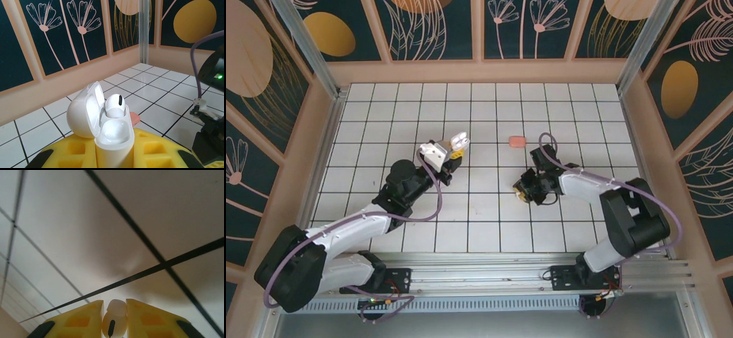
How much extra distance from the camera does the surface at [190, 34] have compared with the surface at [113, 153] in centimetres?
=> Roughly 57.5 centimetres.
How much extra distance from the camera does the surface at [203, 149] have compared with the white charging case at [115, 135] in centimetres?
=> Roughly 16.8 centimetres.
How much extra distance from the camera does the surface at [185, 17] have compared with the surface at [185, 101] in centimetres?
=> Roughly 14.7 centimetres.
How much extra distance from the camera does the surface at [76, 26] have compared with the surface at [183, 131] in centimetres?
=> Roughly 17.6 centimetres.
Could you tell me how far apart the surface at [113, 153] and the white charging case at [115, 135] really are in centimetres?
=> About 1.2 centimetres, straight-line.
